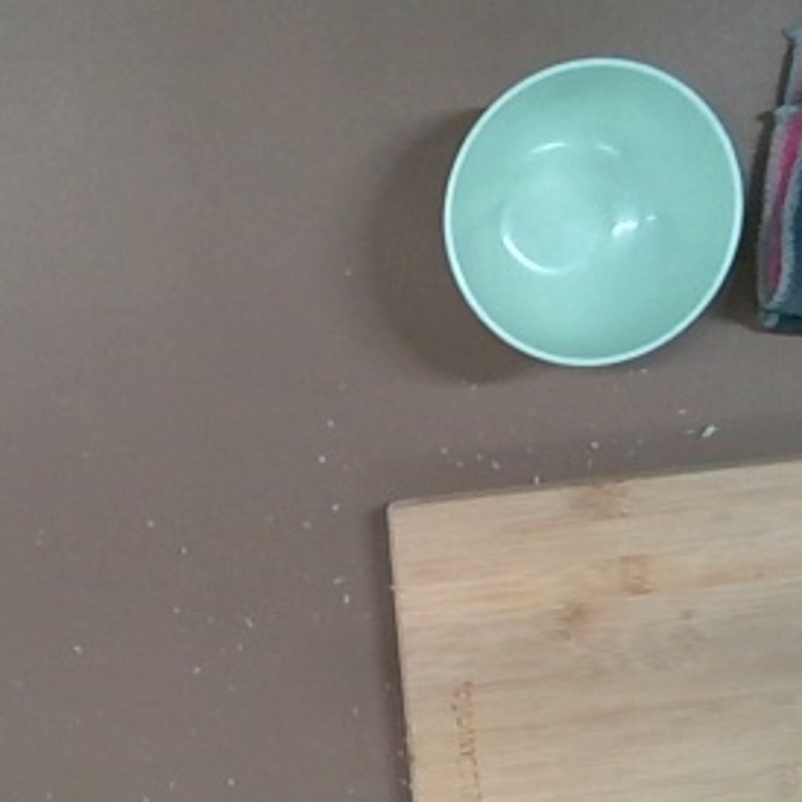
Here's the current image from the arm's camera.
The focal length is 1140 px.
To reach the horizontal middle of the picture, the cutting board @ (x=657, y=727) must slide left.
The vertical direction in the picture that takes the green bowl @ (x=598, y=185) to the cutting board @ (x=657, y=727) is down.
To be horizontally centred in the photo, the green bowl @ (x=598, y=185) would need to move left.
